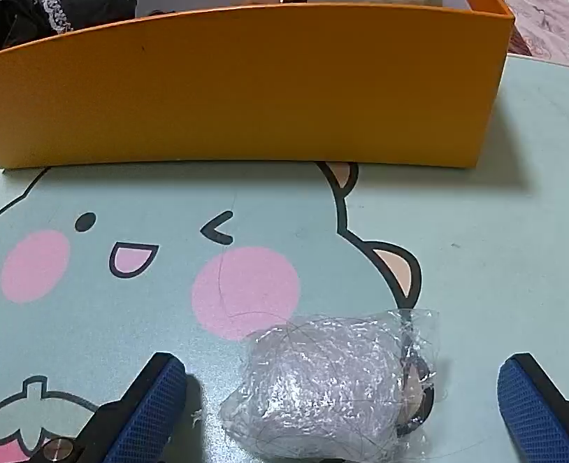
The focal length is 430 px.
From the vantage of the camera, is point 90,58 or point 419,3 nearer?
point 90,58

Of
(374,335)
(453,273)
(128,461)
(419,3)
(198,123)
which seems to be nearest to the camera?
(128,461)

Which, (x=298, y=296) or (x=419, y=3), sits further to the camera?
(x=419, y=3)

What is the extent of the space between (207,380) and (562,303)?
0.113 meters

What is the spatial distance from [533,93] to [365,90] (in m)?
0.117

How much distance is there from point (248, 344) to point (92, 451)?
2.27 inches

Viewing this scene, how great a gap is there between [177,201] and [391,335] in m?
0.099

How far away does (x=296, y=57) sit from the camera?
127 millimetres

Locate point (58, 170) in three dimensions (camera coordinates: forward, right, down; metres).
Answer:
(0.189, -0.112, -0.030)

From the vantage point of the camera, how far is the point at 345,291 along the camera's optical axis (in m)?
0.131

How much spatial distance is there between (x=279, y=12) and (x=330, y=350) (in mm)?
95

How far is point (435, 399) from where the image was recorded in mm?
106

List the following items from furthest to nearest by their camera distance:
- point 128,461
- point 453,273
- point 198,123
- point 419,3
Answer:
1. point 419,3
2. point 198,123
3. point 453,273
4. point 128,461

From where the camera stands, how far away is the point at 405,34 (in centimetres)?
11.5

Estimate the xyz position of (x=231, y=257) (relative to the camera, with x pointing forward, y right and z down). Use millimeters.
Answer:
(145, -18, 9)

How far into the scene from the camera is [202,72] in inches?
5.34

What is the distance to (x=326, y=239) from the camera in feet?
0.474

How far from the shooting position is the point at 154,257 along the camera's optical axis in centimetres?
14.9

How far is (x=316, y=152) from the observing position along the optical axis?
163 mm

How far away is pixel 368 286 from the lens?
13.1 cm

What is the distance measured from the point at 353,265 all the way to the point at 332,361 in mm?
43

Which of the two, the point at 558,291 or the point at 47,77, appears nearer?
the point at 558,291

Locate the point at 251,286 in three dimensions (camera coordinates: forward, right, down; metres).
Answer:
(0.136, -0.010, 0.017)
